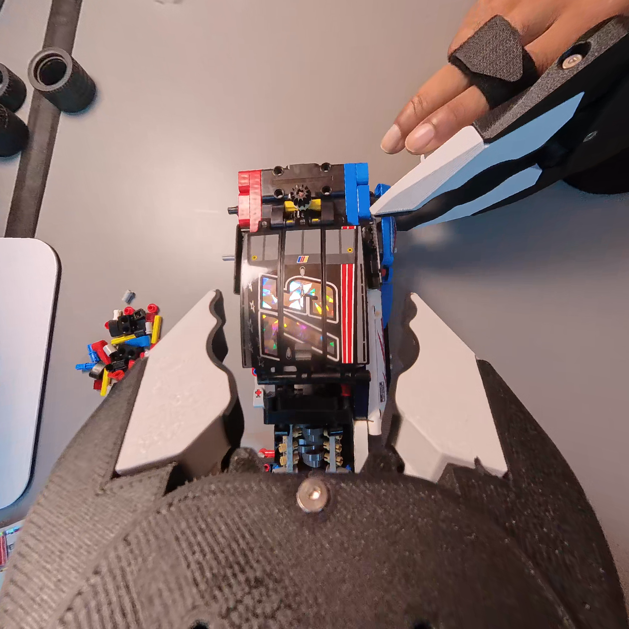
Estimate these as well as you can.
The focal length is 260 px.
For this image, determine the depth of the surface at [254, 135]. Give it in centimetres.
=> 23.5 cm
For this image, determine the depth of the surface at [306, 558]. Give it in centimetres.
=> 4.3 cm
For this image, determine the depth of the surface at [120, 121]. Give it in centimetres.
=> 24.5 cm
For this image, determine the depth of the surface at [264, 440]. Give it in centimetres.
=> 21.0 cm
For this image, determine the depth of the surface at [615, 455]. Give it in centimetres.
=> 19.1 cm
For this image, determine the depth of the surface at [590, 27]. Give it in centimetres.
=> 11.7 cm
